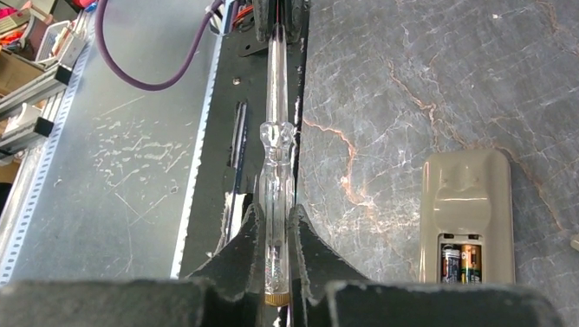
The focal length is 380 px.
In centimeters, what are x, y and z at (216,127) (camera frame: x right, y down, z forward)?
(-7.7, -3.8, 39.4)

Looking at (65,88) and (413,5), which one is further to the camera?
(65,88)

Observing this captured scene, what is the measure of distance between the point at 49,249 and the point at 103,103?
0.735 feet

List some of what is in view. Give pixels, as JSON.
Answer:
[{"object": "clear pen-like stick", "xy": [276, 159]}]

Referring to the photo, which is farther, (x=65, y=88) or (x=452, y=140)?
(x=65, y=88)

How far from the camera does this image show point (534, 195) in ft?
0.714

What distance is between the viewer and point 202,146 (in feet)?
1.292

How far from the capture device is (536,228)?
211mm

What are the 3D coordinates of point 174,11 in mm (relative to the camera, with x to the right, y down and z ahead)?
(-171, -226, 555)

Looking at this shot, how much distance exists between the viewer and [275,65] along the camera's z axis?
138 mm

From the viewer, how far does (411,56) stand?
30.0 cm

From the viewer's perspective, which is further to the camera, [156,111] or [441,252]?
[156,111]

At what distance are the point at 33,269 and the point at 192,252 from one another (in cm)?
30.2

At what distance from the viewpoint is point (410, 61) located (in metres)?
0.298

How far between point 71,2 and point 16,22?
10.693 ft

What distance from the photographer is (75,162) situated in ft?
1.787

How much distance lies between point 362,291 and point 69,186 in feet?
1.909

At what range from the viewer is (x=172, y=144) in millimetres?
426
